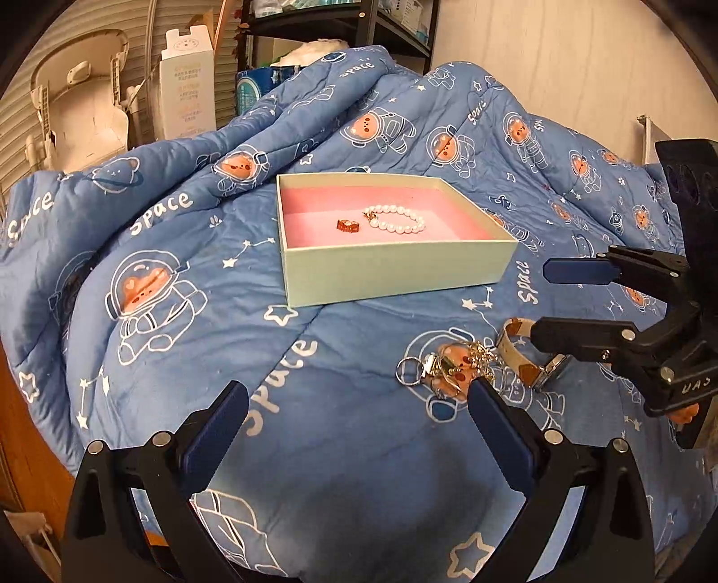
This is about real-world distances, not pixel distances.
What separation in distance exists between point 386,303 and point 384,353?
0.046m

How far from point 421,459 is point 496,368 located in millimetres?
90

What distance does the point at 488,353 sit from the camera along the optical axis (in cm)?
18.3

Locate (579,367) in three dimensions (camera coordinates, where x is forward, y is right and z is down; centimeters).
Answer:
(17.7, 19.1, 5.7)

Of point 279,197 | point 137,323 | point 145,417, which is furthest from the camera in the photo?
point 279,197

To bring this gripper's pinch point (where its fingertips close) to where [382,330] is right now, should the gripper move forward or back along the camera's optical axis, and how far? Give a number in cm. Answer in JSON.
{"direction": "forward", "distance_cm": 5.6}

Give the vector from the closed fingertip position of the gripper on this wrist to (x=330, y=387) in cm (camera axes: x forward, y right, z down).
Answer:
(1.9, -1.6, 1.3)

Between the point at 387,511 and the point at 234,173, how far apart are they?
349mm

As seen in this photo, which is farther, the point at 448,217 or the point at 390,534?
the point at 448,217

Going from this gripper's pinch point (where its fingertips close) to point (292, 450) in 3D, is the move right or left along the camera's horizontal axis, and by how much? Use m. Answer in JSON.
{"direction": "left", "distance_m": 0.032}

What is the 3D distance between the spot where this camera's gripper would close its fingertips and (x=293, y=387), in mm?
41

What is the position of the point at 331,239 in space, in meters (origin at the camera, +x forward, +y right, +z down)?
(0.263, -0.027, -0.061)

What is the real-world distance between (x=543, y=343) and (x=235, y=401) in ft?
0.449

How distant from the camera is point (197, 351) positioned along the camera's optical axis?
0.146m

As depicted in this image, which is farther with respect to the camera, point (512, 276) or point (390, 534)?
point (512, 276)

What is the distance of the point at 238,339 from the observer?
6.30 inches

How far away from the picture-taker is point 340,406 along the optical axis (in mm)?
141

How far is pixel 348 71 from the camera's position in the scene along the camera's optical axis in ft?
1.165

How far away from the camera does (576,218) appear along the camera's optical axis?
1.446ft

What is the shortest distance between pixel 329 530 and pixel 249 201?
32.2cm

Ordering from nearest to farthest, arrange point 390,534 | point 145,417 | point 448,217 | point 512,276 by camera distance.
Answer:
point 390,534 < point 145,417 < point 512,276 < point 448,217

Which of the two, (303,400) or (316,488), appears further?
(303,400)

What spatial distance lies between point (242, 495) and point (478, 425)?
0.110m

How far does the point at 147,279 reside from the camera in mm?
172

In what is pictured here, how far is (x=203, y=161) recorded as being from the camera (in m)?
0.263

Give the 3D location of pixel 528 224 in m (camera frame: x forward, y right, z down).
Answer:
(0.365, 0.271, -0.123)

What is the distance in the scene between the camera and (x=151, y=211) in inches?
8.23
